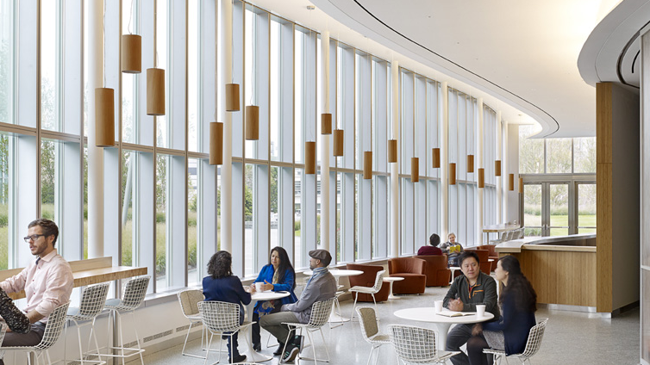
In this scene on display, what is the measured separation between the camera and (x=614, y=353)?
820 cm

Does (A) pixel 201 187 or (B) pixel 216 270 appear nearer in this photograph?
(B) pixel 216 270

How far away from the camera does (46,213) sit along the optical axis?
6.92 metres

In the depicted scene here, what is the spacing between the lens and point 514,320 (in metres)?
5.91

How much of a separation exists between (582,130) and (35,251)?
62.5 feet

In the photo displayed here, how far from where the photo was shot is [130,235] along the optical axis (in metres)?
8.29

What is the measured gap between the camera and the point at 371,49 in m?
14.3

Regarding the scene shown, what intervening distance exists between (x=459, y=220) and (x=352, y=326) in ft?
36.4

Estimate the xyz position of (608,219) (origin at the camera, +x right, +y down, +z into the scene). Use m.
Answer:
(4.12, 0.55, 10.51)

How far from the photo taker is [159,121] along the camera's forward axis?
869 cm

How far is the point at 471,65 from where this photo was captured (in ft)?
36.9

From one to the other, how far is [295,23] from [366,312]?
702 cm

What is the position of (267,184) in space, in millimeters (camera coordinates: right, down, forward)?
(-930, 37, 11127)

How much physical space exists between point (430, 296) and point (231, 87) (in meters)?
7.08

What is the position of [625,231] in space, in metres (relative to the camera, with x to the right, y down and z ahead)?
(4.55, 0.77, 10.97)

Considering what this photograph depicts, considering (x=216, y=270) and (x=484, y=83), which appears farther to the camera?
(x=484, y=83)

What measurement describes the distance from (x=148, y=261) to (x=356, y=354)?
2.83 m

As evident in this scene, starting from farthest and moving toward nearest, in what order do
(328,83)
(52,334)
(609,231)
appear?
(328,83)
(609,231)
(52,334)

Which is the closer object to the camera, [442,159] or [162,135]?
[162,135]

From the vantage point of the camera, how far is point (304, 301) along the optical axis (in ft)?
23.1

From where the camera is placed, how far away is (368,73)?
47.9 feet

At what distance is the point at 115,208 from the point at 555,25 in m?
5.94

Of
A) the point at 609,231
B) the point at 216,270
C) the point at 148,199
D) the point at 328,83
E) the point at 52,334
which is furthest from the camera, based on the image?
the point at 328,83
